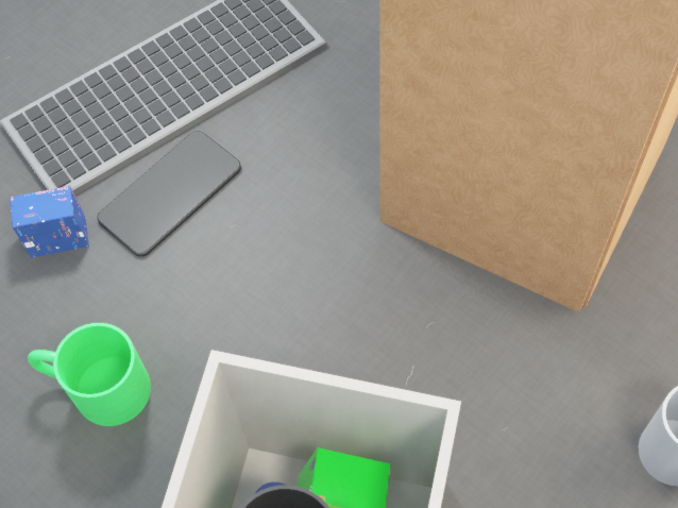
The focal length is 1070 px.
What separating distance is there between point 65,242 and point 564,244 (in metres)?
0.52

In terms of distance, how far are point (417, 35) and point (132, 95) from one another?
1.535ft

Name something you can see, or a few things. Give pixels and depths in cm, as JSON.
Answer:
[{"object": "phone", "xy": [169, 193], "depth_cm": 116.7}]

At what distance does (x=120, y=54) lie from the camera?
125.2 centimetres

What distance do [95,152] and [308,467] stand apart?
46.0cm

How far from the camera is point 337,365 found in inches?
42.32

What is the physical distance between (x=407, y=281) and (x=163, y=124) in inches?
12.91

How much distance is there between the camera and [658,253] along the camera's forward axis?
1.12 metres

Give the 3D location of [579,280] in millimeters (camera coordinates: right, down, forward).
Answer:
(235, 25, 1039)

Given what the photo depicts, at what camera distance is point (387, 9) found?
0.85 m

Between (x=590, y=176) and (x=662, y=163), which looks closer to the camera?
(x=590, y=176)

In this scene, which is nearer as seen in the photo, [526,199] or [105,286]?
[526,199]

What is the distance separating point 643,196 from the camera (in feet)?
3.79

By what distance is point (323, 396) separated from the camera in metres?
0.86

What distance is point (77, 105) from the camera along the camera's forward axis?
121.6 cm

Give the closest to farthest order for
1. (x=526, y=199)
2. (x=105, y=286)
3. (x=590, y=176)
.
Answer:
1. (x=590, y=176)
2. (x=526, y=199)
3. (x=105, y=286)

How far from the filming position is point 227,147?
120.3 cm

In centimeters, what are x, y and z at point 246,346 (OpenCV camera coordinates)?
(-9.4, 9.4, 108.8)
